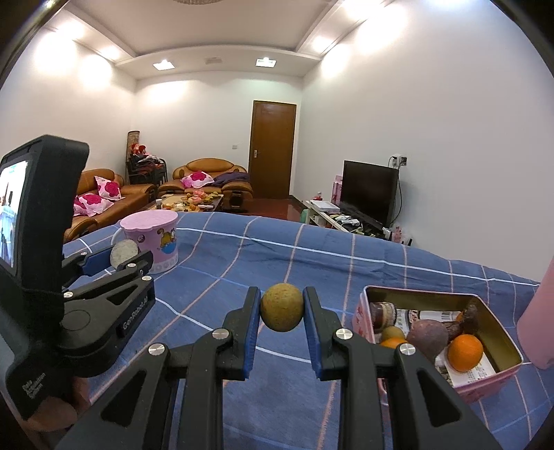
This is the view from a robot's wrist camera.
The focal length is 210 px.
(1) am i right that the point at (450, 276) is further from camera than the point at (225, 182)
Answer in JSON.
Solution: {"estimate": false}
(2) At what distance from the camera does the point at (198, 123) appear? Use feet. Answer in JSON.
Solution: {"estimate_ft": 11.7}
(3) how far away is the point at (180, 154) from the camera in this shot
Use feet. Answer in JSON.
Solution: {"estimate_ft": 12.1}
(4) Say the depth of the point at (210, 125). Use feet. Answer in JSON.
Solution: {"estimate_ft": 11.9}
